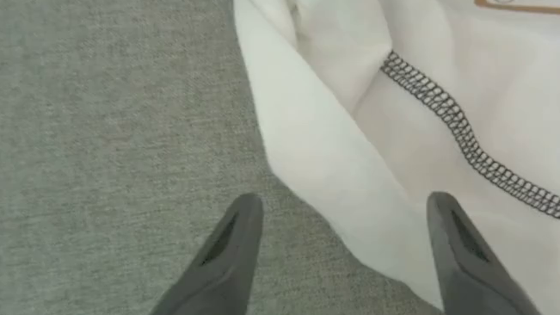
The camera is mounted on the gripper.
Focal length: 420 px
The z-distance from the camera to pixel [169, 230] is 5.2in.
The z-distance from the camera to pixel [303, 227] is 5.2in.
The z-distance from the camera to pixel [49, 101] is 5.6in.
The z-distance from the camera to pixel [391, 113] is 5.3in.
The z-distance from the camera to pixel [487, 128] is 5.3in.
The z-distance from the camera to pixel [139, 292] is 5.1in.
